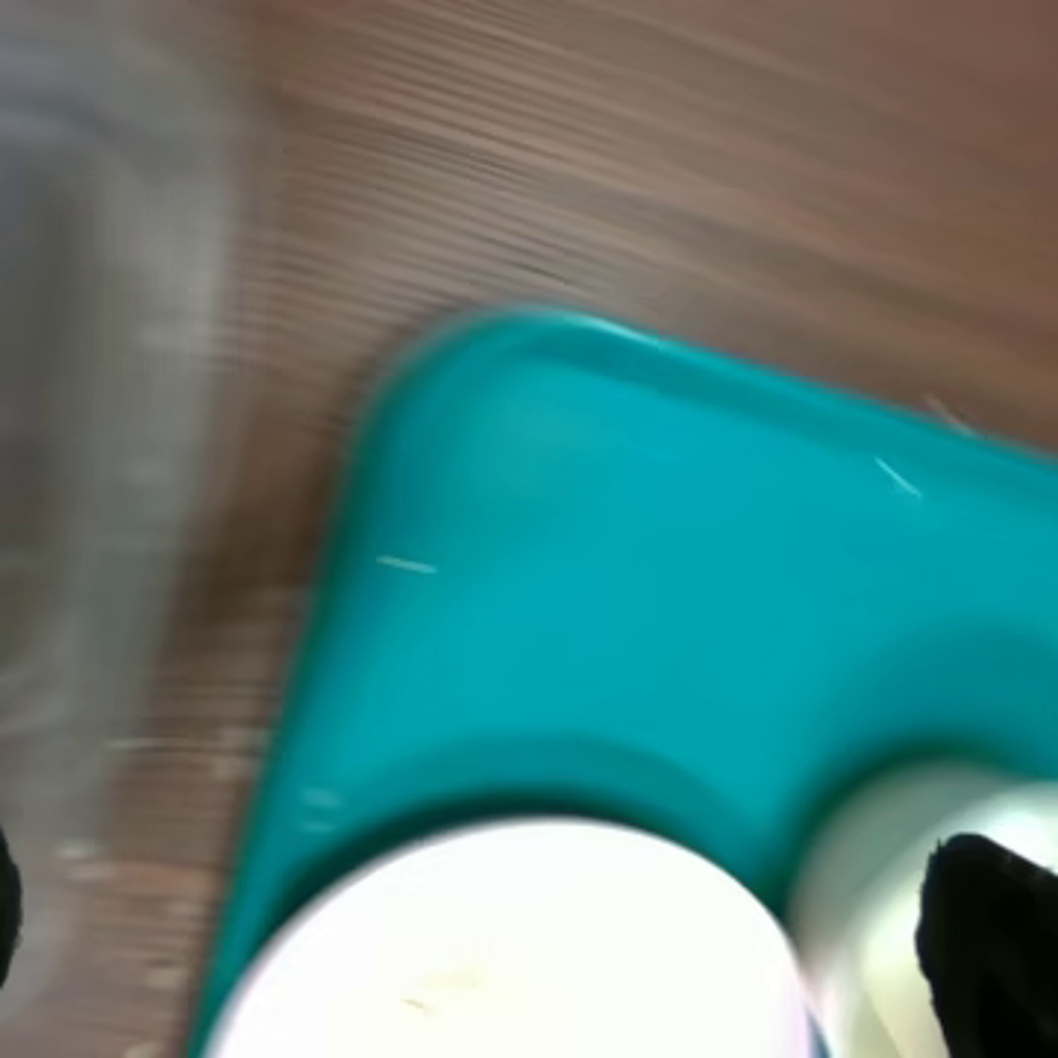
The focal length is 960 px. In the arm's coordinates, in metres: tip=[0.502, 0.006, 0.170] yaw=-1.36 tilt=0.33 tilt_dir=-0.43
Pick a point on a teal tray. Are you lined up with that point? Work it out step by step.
Teal tray: at (700, 589)
Where the gripper would land: (345, 533)
Offset right in the picture ≈ 0.104 m
Offset up in the picture ≈ -0.019 m
Picture right, in the arm's axes = (cos(yaw), sin(yaw)) = (cos(-1.36), sin(-1.36)) = (0.209, -0.978)
Picture up, in the arm's axes = (-sin(yaw), cos(yaw)) = (0.978, 0.209)
Move = offset right × picture right + offset up × picture up = 0.104 × (0.209, -0.978) + (-0.019) × (0.978, 0.209) = (0.003, -0.106) m
Goal = tip + move = (0.502, 0.006) + (0.003, -0.106) = (0.505, -0.100) m
Length of the move = √(0.003² + (-0.106)²) = 0.106 m
Lined up (within 0.02 m)? 0.106 ≥ 0.02, so no
